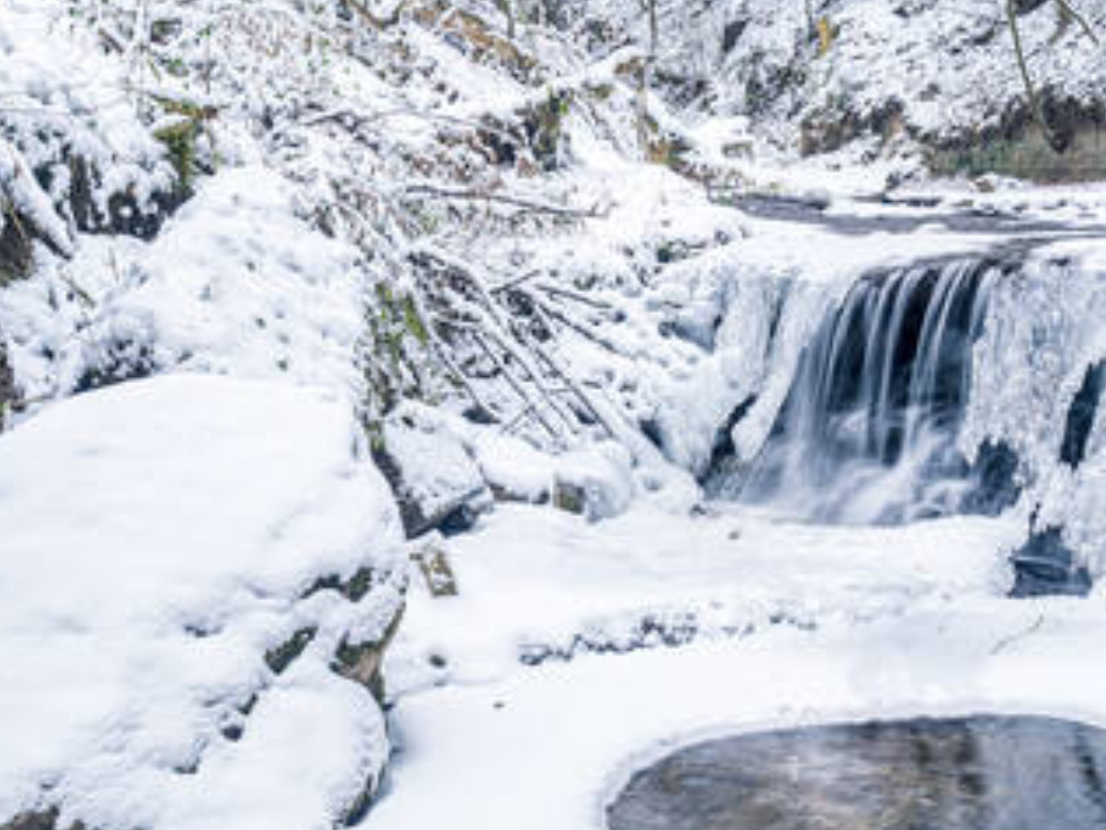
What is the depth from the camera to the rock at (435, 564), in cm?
587.5
